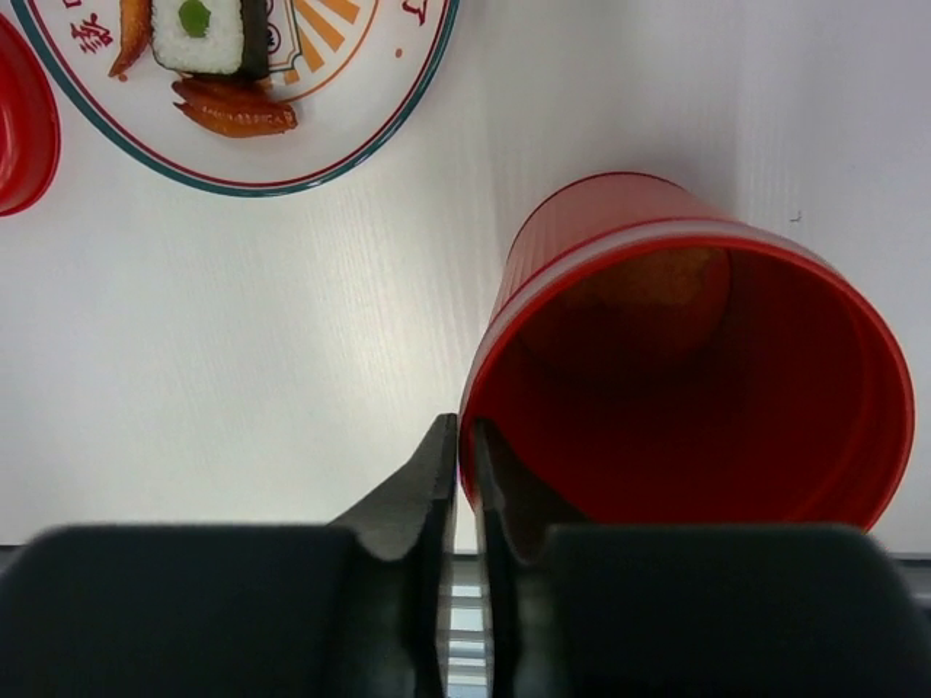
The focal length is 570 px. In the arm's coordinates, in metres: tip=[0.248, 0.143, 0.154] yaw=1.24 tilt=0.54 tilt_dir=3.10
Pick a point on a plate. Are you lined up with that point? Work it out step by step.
Plate: pixel (354, 61)
Where the gripper would land: (464, 429)
Error right in the image ≈ -0.072 m
Error up in the image ≈ 0.104 m
Image right, in the arm's axes = (cos(yaw), sin(yaw)) = (cos(1.24), sin(1.24)) = (0.325, 0.946)
Image up, in the arm's axes = (-sin(yaw), cos(yaw)) = (-0.946, 0.325)
Move = error right * image right + error up * image up = -0.072 * (0.325, 0.946) + 0.104 * (-0.946, 0.325) = (-0.122, -0.034) m
Target = tip + move = (0.248, 0.143) + (-0.122, -0.034) = (0.126, 0.109) m
Distance to move = sqrt((-0.122)^2 + (-0.034)^2) = 0.127 m
Lined up (within 0.02 m)? 0.127 >= 0.02, so no
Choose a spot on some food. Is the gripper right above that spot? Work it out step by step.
Food: pixel (201, 37)
Where the gripper would land: (464, 429)
Error right in the image ≈ -0.128 m
Error up in the image ≈ 0.112 m
Image right, in the arm's axes = (cos(yaw), sin(yaw)) = (cos(1.24), sin(1.24)) = (0.325, 0.946)
Image up, in the arm's axes = (-sin(yaw), cos(yaw)) = (-0.946, 0.325)
Move = error right * image right + error up * image up = -0.128 * (0.325, 0.946) + 0.112 * (-0.946, 0.325) = (-0.148, -0.085) m
Target = tip + move = (0.248, 0.143) + (-0.148, -0.085) = (0.100, 0.058) m
Distance to move = sqrt((-0.148)^2 + (-0.085)^2) = 0.171 m
Lined up (within 0.02 m)? 0.171 >= 0.02, so no
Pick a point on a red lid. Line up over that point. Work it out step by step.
Red lid: pixel (31, 137)
Where the gripper would land: (464, 429)
Error right in the image ≈ -0.235 m
Error up in the image ≈ 0.076 m
Image right, in the arm's axes = (cos(yaw), sin(yaw)) = (cos(1.24), sin(1.24)) = (0.325, 0.946)
Image up, in the arm's axes = (-sin(yaw), cos(yaw)) = (-0.946, 0.325)
Move = error right * image right + error up * image up = -0.235 * (0.325, 0.946) + 0.076 * (-0.946, 0.325) = (-0.148, -0.198) m
Target = tip + move = (0.248, 0.143) + (-0.148, -0.198) = (0.100, -0.055) m
Distance to move = sqrt((-0.148)^2 + (-0.198)^2) = 0.247 m
Lined up already (within 0.02 m)? 0.247 >= 0.02, so no
